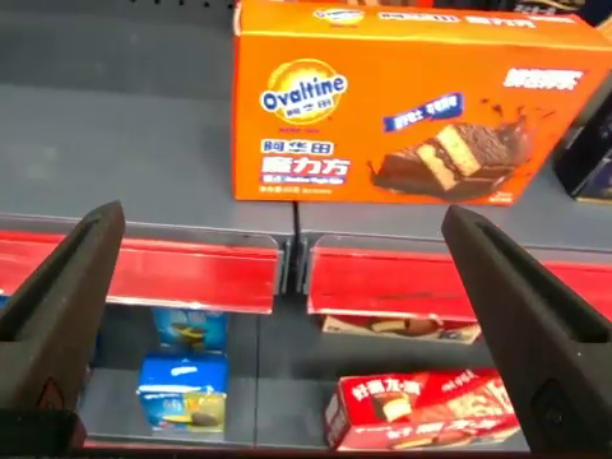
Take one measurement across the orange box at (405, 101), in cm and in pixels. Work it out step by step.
Actual size ≈ 17.6 cm
Edge pixels: (232, 98), (584, 105)
Apparent size = √((584 − 232)² + (105 − 98)²) = 352 px
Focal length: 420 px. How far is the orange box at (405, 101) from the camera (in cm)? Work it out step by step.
Distance = focal length × actual size / apparent size = 420 × 17.6 / 352 = 21.0 cm
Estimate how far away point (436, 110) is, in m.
0.21
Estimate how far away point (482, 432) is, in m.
0.51
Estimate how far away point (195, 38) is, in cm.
39.2
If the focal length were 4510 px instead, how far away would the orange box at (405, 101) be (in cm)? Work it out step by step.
Distance = focal length × actual size / apparent size = 4510 × 17.6 / 352 = 225.5 cm
